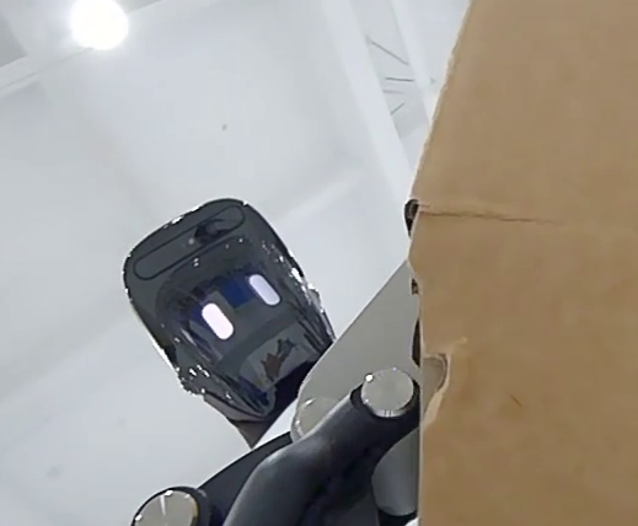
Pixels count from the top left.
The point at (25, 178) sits 3.95 m from the camera.
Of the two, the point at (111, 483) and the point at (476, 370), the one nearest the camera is the point at (476, 370).
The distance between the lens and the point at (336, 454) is 0.09 m.
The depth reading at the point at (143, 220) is 4.19 m.
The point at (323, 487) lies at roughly 0.08 m from the camera.
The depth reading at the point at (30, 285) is 4.17 m.
